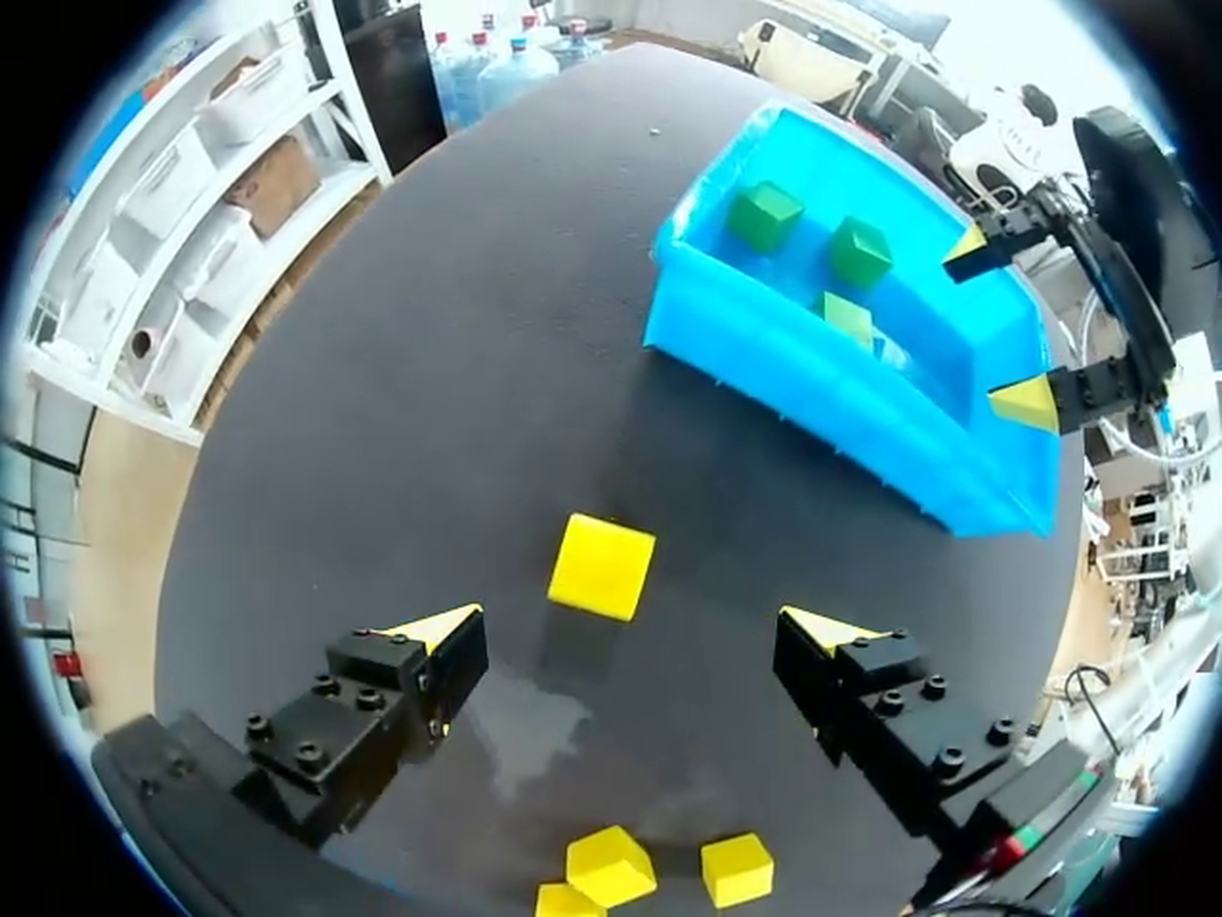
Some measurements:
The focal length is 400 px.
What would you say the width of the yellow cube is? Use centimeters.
3.0 centimeters

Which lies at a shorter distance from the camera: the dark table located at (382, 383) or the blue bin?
the blue bin

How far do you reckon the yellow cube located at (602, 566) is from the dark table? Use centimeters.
13.8 centimeters

